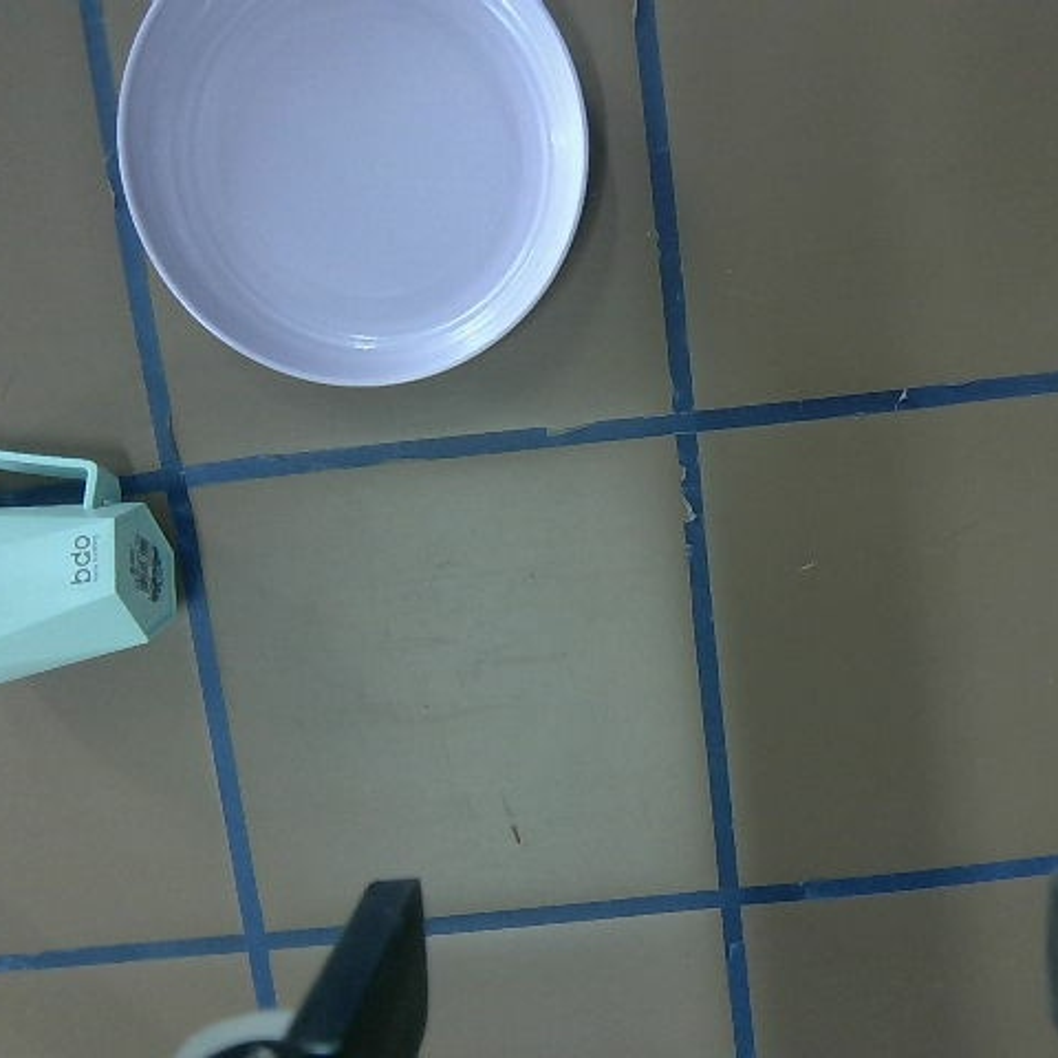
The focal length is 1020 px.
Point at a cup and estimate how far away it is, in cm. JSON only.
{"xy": [49, 585], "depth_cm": 42.7}
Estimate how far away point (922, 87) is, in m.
0.452
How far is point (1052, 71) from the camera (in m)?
0.451
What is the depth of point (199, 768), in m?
0.508
